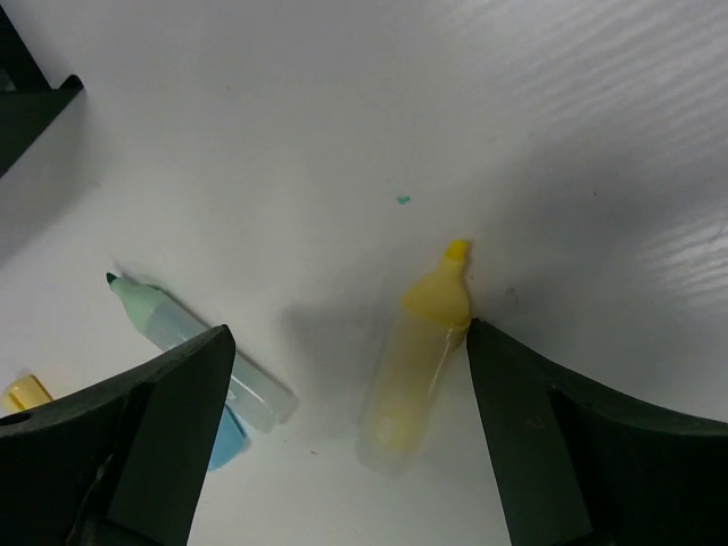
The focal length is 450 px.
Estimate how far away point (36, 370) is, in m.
0.277
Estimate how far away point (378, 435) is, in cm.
18.8
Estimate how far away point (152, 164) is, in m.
0.177
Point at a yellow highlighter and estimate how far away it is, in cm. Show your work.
Position in the image: (433, 321)
Edges: (387, 344), (447, 364)
Size in the image = sqrt((447 - 387)^2 + (364 - 344)^2) = 63 px
Real size: about 2.3 cm
Depth = focal length * real size / size in the image = 450 * 2.3 / 63 = 16.4 cm
